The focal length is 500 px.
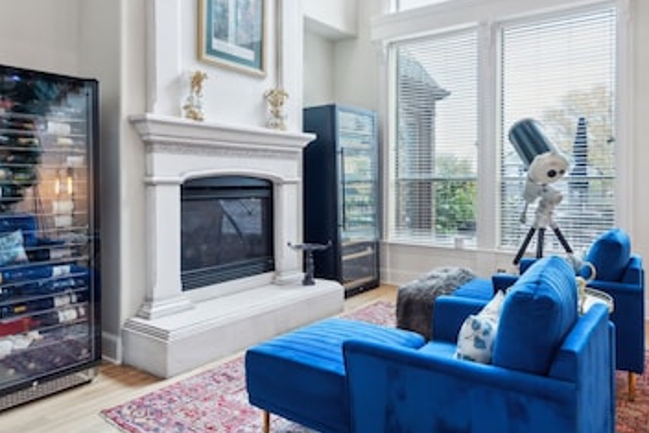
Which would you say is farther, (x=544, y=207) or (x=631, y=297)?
(x=544, y=207)

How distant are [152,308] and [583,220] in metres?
3.76

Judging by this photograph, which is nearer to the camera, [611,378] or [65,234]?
[611,378]

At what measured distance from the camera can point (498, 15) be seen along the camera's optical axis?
478 cm

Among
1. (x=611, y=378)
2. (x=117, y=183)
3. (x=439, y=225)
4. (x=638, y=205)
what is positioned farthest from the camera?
(x=439, y=225)

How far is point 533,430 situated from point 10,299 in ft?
8.72

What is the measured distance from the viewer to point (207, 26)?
12.0 ft

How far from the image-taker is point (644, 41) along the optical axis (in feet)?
13.4

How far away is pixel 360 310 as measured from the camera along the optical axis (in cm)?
460

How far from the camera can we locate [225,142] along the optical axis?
12.4 feet

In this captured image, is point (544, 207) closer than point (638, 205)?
Yes

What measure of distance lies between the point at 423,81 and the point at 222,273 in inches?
122

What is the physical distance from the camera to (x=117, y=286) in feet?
11.0

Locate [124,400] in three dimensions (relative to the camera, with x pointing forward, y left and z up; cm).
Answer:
(283, 108, -98)

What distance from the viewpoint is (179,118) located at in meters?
3.39

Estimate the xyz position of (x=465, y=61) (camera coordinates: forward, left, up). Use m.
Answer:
(5.12, -1.49, 1.64)

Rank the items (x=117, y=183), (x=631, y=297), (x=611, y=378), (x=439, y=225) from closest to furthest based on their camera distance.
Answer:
(x=611, y=378)
(x=631, y=297)
(x=117, y=183)
(x=439, y=225)

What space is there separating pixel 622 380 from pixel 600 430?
144 cm

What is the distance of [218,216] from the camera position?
3968 mm

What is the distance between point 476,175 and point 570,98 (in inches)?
45.2

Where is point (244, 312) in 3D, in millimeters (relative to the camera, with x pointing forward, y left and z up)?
(3574, 552, -652)

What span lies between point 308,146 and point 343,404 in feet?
11.2

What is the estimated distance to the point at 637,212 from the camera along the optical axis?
13.9ft
